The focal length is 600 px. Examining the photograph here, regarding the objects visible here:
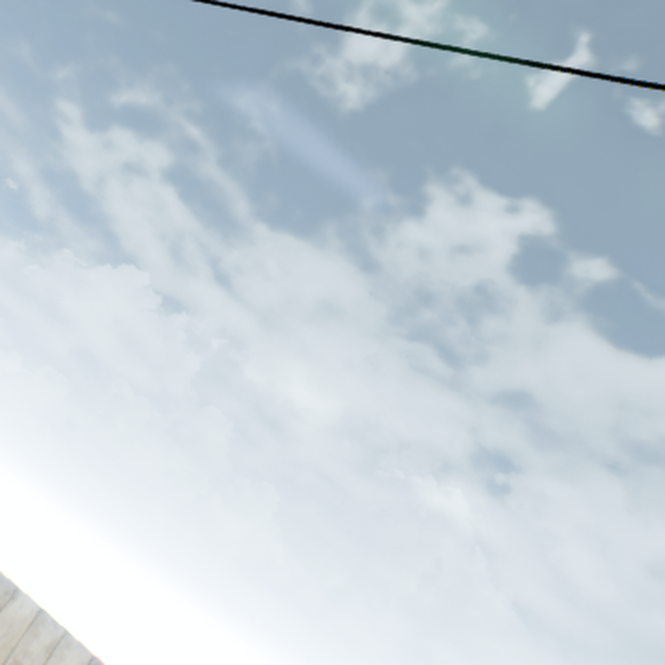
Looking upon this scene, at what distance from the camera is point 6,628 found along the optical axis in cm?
1755

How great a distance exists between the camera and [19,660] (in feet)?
55.5

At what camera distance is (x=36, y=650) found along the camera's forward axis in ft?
55.6

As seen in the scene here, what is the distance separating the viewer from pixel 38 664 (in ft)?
54.9

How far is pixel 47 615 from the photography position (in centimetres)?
1747
